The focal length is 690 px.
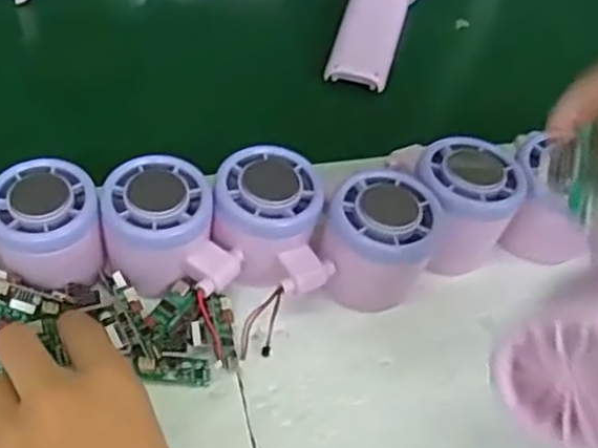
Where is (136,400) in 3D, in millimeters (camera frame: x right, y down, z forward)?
(-60, 65, 247)

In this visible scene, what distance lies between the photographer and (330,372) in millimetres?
358

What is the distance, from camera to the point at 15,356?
0.859 ft

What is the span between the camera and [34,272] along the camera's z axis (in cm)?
33.2

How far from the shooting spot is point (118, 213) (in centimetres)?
33.0

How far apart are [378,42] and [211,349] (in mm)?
280

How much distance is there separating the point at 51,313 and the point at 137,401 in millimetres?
106

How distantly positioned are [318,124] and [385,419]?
0.370 meters

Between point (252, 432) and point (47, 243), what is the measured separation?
0.136 m

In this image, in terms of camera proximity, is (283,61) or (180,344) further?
(283,61)

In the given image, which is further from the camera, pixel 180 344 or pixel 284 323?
pixel 284 323

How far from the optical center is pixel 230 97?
2.157 feet

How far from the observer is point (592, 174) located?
0.830 feet

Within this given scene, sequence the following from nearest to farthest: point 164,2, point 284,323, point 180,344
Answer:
1. point 180,344
2. point 284,323
3. point 164,2

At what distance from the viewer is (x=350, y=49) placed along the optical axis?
518 mm

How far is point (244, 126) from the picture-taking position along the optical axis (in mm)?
663

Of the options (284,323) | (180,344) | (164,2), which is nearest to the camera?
(180,344)

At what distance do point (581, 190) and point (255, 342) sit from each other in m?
0.174

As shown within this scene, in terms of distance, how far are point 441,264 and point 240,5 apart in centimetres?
34.1

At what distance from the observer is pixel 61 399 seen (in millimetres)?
237

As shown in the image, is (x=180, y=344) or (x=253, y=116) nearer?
(x=180, y=344)

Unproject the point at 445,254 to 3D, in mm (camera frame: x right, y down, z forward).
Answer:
(78, 18, 405)

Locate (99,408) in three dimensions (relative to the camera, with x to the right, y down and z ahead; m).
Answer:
(-0.071, 0.066, 0.235)
